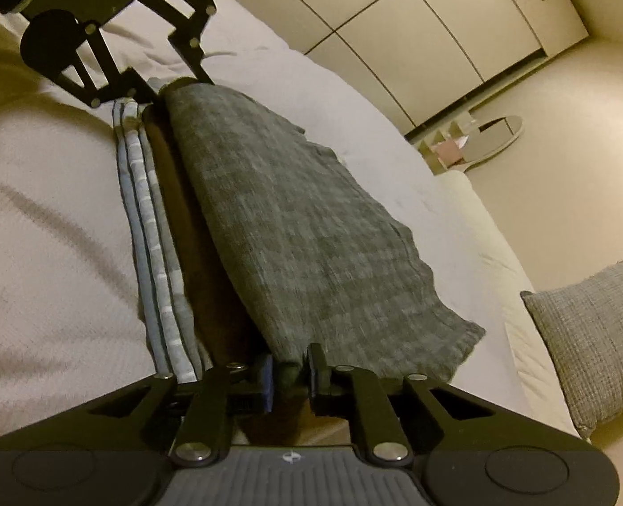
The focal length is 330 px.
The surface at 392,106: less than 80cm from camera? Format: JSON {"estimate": false}
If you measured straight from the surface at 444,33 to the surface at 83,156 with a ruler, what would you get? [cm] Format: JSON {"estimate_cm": 215}
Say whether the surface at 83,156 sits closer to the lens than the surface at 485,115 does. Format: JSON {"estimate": true}
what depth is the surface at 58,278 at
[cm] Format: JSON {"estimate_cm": 11}
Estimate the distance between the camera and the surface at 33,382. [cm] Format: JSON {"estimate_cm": 8}
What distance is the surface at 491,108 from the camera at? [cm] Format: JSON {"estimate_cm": 165}
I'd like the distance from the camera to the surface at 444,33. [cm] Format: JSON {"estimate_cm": 158}
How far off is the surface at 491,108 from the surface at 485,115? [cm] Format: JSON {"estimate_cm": 10}
